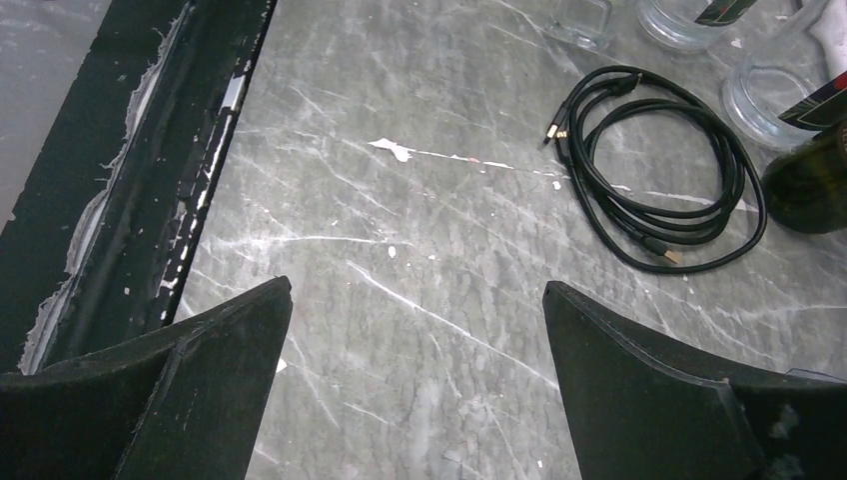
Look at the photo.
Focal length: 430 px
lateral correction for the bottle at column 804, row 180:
Right 0.29 m.
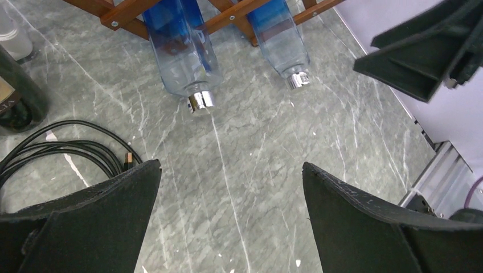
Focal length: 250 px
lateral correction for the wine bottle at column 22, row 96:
Left 0.22 m.
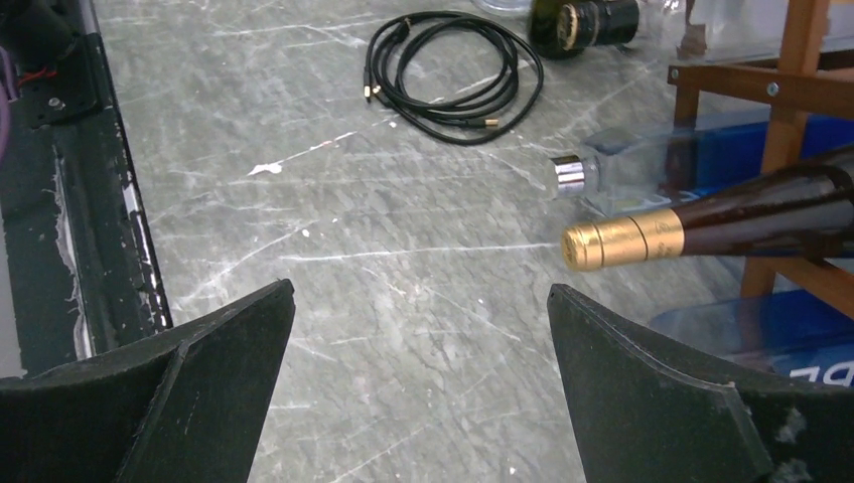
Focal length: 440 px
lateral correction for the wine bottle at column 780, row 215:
Right 0.20 m.
